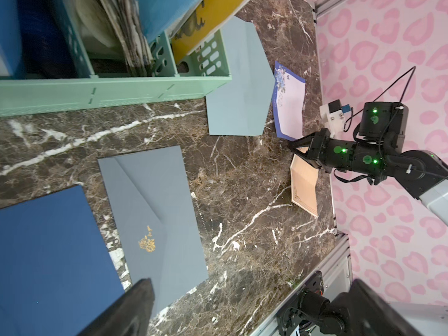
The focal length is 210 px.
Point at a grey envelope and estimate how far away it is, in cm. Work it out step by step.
Pixel: (146, 180)
Edges: (138, 152), (172, 302)
Size in pixels = √((172 - 138)² + (302 - 152)²) = 154 px
Real size ≈ 22.0 cm
Depth = focal length × real size / size in pixels = 210 × 22.0 / 154 = 30.0 cm
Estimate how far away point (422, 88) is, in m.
0.54
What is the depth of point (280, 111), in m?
0.50
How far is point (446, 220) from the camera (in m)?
0.31
